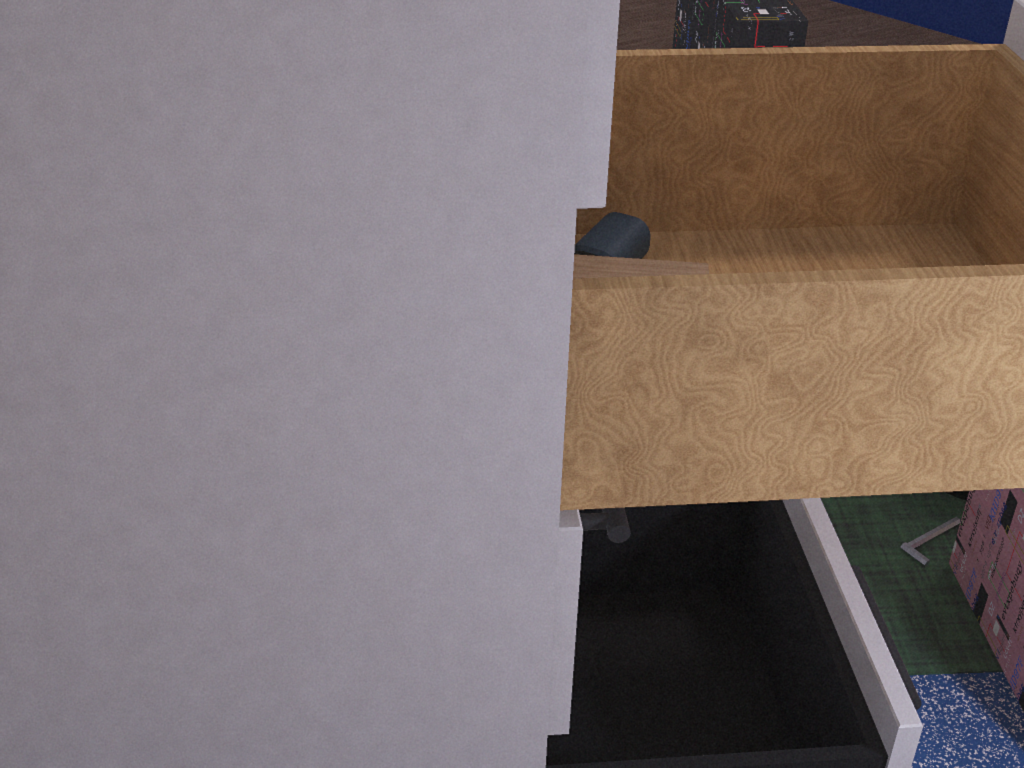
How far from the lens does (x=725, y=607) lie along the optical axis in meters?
0.864

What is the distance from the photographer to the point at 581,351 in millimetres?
487

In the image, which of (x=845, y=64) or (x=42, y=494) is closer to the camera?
(x=42, y=494)

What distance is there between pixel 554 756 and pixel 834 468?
310 mm

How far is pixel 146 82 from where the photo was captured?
1.314 ft

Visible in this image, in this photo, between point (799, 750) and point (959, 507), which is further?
point (959, 507)

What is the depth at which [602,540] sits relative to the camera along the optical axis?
0.844m

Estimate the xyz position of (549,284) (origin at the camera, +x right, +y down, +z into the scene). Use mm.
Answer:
(13, -34, 456)

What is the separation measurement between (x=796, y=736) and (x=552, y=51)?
19.40 inches

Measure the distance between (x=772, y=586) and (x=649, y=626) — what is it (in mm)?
91

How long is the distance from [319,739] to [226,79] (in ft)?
0.995

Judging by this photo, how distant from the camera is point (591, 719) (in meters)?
0.785

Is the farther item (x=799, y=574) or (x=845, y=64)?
(x=799, y=574)

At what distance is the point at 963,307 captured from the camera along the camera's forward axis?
1.617 ft

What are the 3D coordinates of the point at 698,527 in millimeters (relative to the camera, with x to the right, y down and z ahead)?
(119, 92, 845)

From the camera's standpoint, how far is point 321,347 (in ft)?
1.513

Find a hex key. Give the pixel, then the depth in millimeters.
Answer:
[926, 538], 931 millimeters

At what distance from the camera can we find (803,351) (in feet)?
1.631
